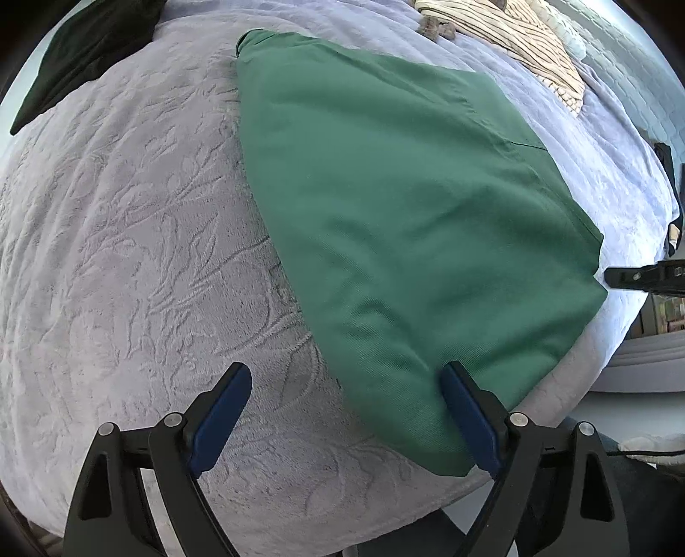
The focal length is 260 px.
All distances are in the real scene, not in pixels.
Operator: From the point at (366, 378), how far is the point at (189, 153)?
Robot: 19.4 centimeters
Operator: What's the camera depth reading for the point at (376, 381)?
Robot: 10.1 centimeters
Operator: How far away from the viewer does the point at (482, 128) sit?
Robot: 15.7 centimeters
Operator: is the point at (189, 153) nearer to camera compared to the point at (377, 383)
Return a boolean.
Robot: false
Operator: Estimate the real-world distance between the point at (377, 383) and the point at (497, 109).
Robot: 25.5 centimeters
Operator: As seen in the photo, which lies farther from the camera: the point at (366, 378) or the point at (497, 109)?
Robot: the point at (497, 109)
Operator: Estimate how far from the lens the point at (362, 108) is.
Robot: 13.9 centimeters
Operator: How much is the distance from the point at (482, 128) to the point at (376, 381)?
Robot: 19.9 centimeters
